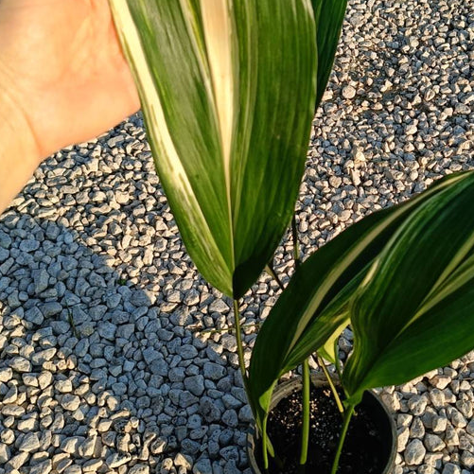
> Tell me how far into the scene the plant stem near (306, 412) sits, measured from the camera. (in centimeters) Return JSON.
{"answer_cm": 122.9}
